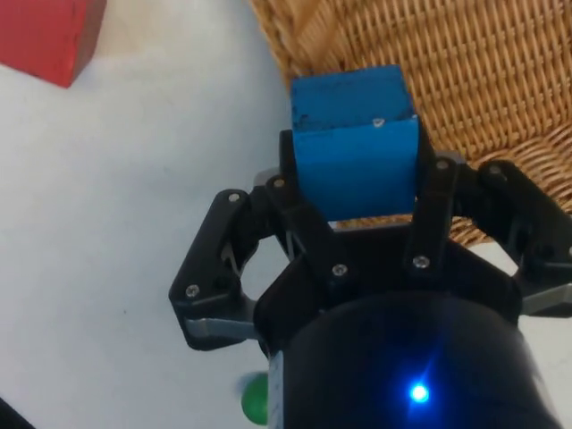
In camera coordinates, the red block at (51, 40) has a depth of 281 mm.
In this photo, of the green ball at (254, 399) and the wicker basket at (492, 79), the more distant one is the green ball.
